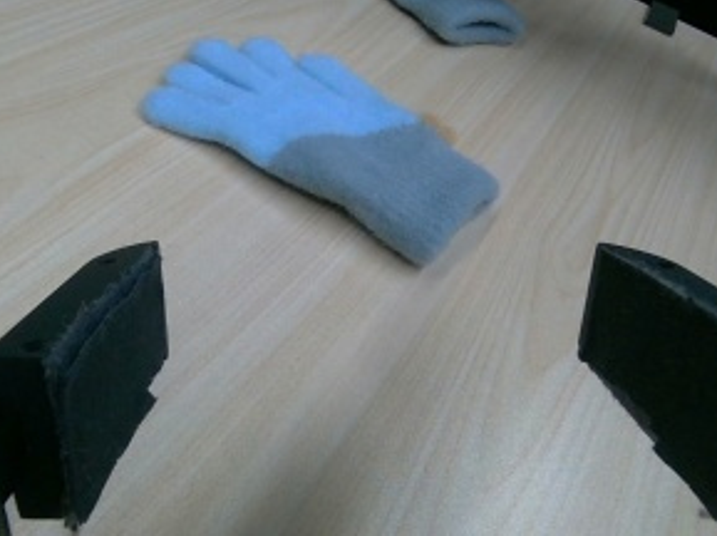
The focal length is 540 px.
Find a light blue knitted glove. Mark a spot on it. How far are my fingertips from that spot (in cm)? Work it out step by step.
Where the fingertips would meet: pixel (373, 274), depth ≈ 11.4 cm
Light blue knitted glove: pixel (279, 107), depth ≈ 20.9 cm
Ahead = object depth - fingertip depth = 20.9 - 11.4 = 9.5 cm
Right of the fingertips ≈ -2.8 cm
Down from the fingertips ≈ -5.8 cm
Straight-line distance = sqrt(ahead^2 + right^2 + down^2) = sqrt(9.5^2 + (-2.8)^2 + (-5.8)^2) = 11.5 cm
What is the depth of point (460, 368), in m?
0.165
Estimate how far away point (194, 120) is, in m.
0.199
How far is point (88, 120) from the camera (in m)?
0.196
